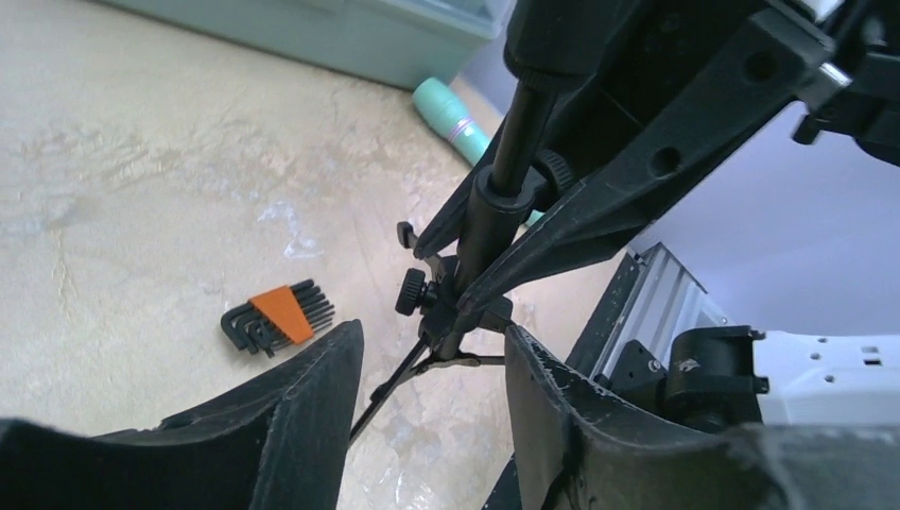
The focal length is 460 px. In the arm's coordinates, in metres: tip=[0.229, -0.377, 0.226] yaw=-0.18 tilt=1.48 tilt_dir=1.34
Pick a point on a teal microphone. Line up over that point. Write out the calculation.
Teal microphone: pixel (442, 108)
Where the gripper would land: (296, 463)
Gap right in the image ≈ 0.076 m
Gap up in the image ≈ 0.364 m
Image right, in the arm's axes = (cos(yaw), sin(yaw)) = (cos(-0.18), sin(-0.18)) = (0.984, -0.179)
Image up, in the arm's axes = (-sin(yaw), cos(yaw)) = (0.179, 0.984)
Move = gap right × image right + gap up × image up = 0.076 × (0.984, -0.179) + 0.364 × (0.179, 0.984) = (0.140, 0.345) m
Target = tip + move = (0.229, -0.377) + (0.140, 0.345) = (0.369, -0.032) m
Distance to move = √(0.140² + 0.345²) = 0.372 m
Lined up before moving (within 0.02 m)? 0.372 ≥ 0.02, so no
